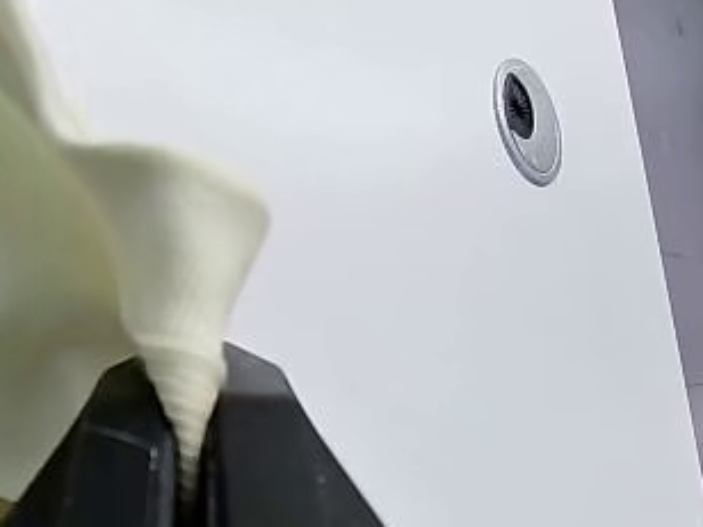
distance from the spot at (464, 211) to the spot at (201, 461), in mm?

Around 240 millimetres.

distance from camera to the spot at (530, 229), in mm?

Around 335 millimetres.

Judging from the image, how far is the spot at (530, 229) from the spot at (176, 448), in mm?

Around 286 millimetres.

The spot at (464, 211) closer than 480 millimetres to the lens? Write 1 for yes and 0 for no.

1

